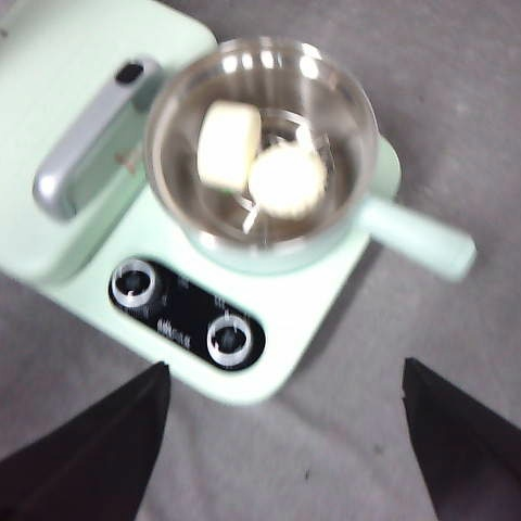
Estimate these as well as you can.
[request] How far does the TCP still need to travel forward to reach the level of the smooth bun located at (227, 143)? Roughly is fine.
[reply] 24cm.
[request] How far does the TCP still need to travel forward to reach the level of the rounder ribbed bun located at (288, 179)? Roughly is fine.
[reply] 23cm.
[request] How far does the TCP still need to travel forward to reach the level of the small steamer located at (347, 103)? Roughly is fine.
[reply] 22cm.
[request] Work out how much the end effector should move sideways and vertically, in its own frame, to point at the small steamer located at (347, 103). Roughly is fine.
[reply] 4cm right, 5cm up.
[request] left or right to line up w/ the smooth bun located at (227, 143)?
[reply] Left.
